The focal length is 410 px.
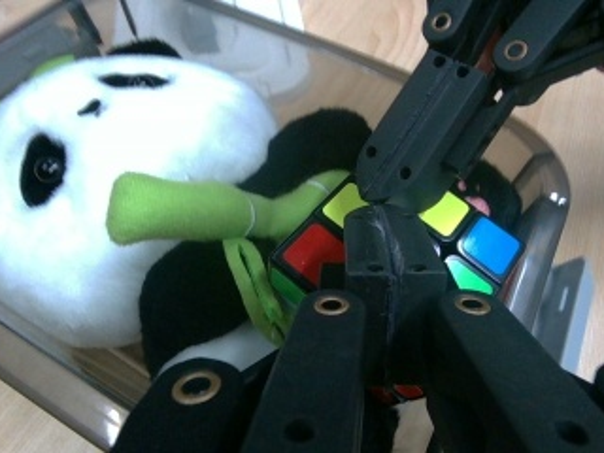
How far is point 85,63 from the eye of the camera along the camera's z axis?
185 mm

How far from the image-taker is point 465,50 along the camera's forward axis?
112mm

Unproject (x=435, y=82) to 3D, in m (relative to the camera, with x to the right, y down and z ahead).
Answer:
(0.031, -0.033, 0.091)

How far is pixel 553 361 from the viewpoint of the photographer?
54 mm

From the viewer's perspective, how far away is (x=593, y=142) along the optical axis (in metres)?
0.32

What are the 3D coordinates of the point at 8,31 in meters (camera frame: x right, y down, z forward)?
(-0.132, -0.088, 0.197)

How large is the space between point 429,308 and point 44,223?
143 millimetres

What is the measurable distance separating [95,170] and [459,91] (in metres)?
0.13

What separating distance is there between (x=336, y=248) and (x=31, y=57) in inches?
7.23

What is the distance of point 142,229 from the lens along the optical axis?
113 mm

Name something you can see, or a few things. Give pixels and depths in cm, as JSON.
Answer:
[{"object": "multicoloured puzzle cube", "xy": [444, 216], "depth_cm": 10.8}]

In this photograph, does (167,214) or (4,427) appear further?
(4,427)

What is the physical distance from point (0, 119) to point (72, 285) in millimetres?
76

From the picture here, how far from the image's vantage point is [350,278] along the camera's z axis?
7.5 cm

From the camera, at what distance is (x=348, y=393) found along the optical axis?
5.1 centimetres

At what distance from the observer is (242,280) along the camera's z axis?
4.77 inches

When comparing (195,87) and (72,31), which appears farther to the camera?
(72,31)

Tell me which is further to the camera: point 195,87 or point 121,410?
point 195,87
